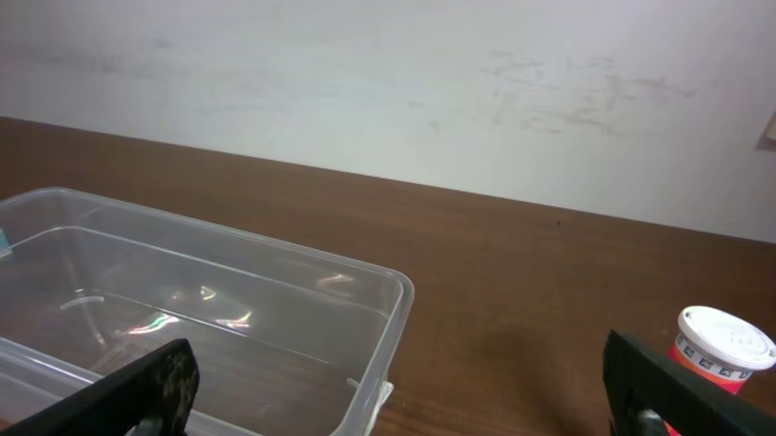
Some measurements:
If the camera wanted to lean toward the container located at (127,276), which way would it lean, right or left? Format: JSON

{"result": "left"}

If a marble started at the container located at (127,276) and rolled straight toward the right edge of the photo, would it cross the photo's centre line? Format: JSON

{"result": "yes"}

